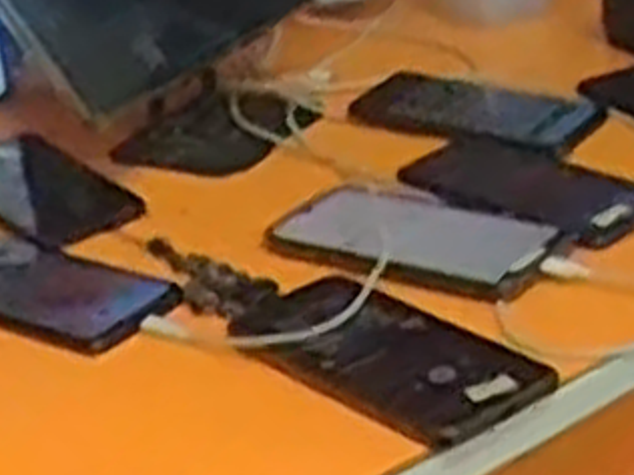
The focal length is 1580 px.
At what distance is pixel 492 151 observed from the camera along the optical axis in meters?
0.969

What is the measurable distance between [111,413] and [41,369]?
52mm

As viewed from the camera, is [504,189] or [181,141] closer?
[504,189]

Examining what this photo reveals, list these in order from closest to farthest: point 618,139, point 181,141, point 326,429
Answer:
point 326,429 < point 618,139 < point 181,141

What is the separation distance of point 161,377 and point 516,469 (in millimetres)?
184

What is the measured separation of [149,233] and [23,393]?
0.630ft

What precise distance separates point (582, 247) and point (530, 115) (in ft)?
0.627

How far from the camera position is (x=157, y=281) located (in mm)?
878

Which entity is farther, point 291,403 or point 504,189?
point 504,189

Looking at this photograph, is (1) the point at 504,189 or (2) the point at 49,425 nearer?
(2) the point at 49,425

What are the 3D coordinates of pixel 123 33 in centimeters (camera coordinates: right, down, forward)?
(-14.4, -15.2, 118.6)

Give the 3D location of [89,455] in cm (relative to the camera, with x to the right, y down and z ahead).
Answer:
(-10.9, 10.5, 76.6)

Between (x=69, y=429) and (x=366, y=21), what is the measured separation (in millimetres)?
539

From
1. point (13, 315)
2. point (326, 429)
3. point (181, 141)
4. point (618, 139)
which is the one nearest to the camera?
point (326, 429)

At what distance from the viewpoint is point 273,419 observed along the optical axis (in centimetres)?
76.0

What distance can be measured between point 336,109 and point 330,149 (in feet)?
0.273

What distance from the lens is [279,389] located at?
0.771 meters

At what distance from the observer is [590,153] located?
967 millimetres

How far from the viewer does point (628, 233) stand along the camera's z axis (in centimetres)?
88.7

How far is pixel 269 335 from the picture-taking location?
81.8cm

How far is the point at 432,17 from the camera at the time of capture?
1.216 m

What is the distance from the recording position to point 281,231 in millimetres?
947

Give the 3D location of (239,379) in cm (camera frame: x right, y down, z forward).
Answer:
(-3.8, 7.1, 78.7)
